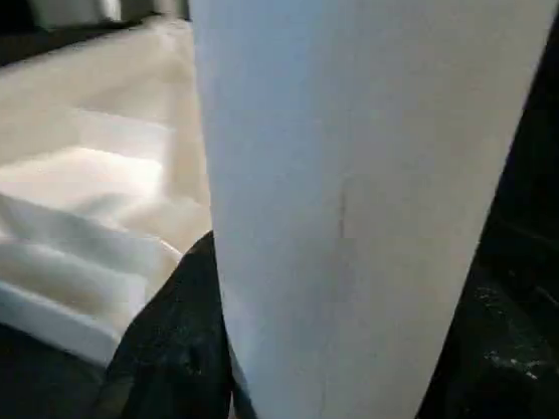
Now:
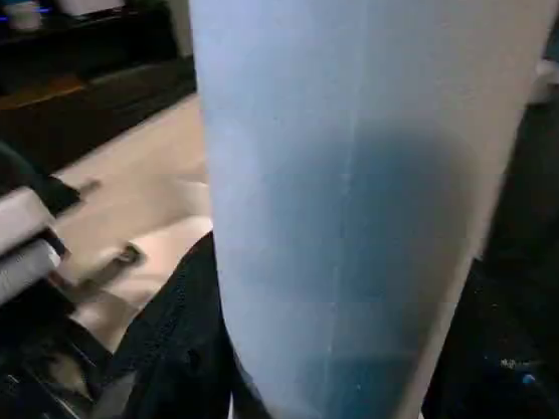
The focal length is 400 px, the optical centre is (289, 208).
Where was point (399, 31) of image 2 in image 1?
out of view
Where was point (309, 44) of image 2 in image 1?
out of view
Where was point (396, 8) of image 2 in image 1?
out of view
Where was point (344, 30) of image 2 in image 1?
out of view
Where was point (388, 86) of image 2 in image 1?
out of view
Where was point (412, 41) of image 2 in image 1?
out of view
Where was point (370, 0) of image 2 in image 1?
out of view
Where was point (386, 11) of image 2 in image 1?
out of view
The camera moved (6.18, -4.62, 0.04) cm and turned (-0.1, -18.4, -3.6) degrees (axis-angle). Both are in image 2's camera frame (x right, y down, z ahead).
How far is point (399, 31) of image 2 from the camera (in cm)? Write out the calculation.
Match in image 1: out of view, so can't triangulate
Depth by eye ~ 4.2 cm
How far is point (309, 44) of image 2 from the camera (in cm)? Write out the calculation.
Match in image 1: out of view, so can't triangulate
Depth by eye ~ 4.4 cm
